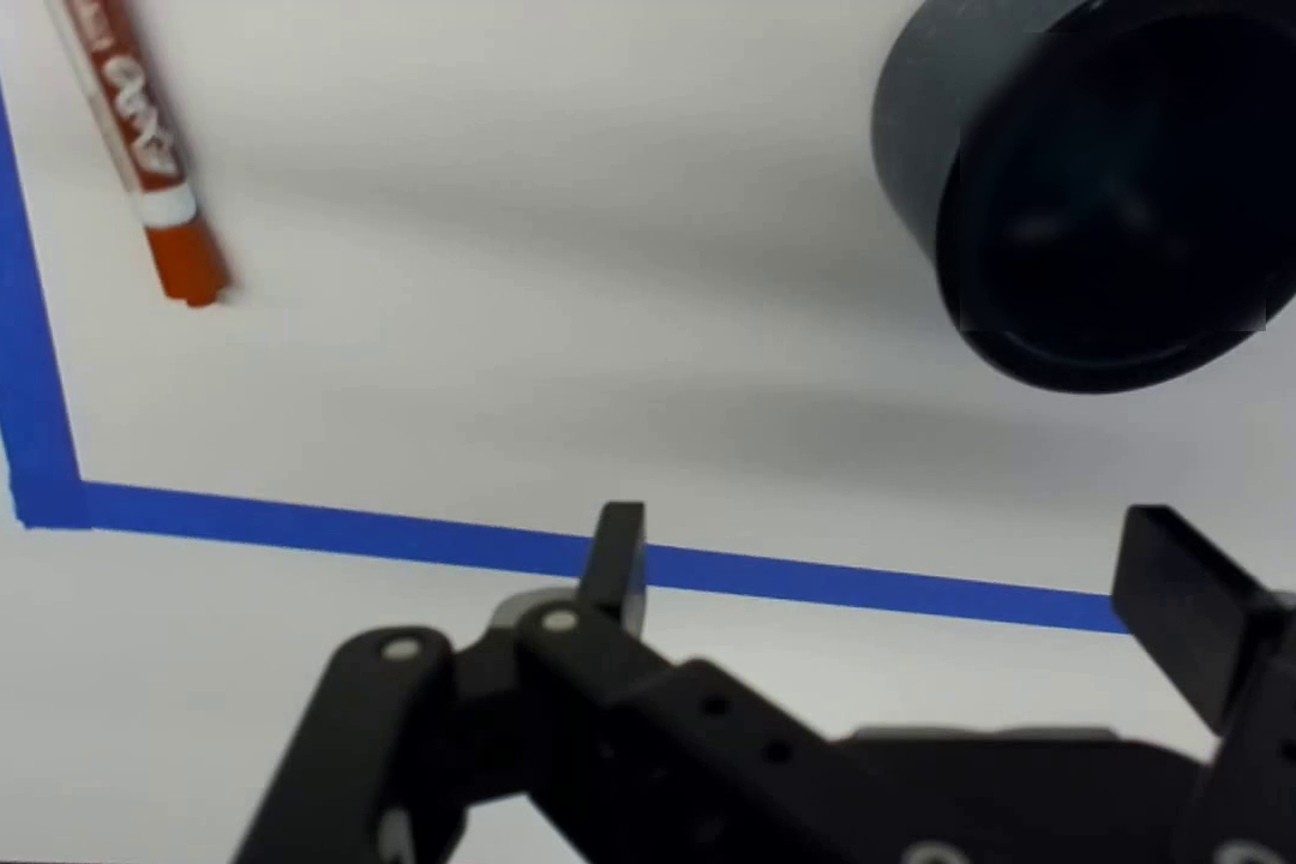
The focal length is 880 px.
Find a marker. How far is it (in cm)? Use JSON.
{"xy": [136, 120], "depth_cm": 25.7}
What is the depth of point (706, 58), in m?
0.261
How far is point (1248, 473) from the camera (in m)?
0.371
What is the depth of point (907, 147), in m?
0.229
